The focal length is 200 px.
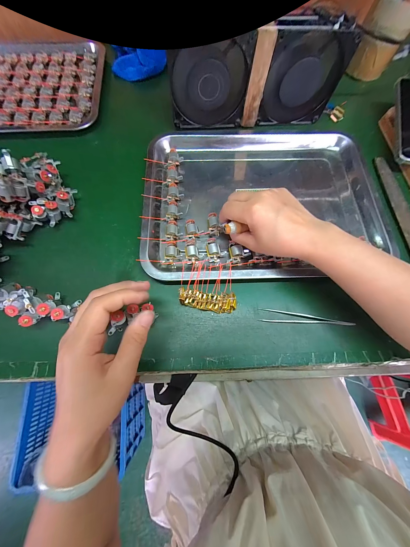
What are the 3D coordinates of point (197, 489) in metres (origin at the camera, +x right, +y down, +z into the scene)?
(-0.012, 0.330, 0.306)

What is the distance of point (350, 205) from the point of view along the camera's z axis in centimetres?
31.6

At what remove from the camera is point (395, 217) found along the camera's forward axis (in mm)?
308

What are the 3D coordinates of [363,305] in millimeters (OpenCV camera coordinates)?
(171, 34, 215)

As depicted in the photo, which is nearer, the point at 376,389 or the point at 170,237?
the point at 170,237

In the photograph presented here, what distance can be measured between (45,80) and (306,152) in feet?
1.685

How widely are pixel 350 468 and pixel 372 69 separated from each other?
0.685 m

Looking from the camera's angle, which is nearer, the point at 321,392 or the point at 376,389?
the point at 321,392

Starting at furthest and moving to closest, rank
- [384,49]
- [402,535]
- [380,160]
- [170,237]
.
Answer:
[384,49] → [380,160] → [170,237] → [402,535]

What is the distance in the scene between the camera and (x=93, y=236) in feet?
0.973

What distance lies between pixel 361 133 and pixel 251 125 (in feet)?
0.776

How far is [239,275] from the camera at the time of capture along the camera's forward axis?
0.258 m

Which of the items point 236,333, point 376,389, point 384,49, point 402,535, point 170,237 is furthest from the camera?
point 376,389

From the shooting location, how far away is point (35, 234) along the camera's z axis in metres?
0.293

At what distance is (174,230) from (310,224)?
172 millimetres

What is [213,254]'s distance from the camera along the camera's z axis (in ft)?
0.898

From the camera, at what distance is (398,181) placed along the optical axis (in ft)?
1.082

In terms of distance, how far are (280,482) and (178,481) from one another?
0.259 meters

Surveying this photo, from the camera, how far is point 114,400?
0.506 ft

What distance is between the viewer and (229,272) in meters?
0.259

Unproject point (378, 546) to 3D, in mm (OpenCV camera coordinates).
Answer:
(118, 186, 136)

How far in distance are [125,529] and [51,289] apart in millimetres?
1068

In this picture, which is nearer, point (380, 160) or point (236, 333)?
point (236, 333)
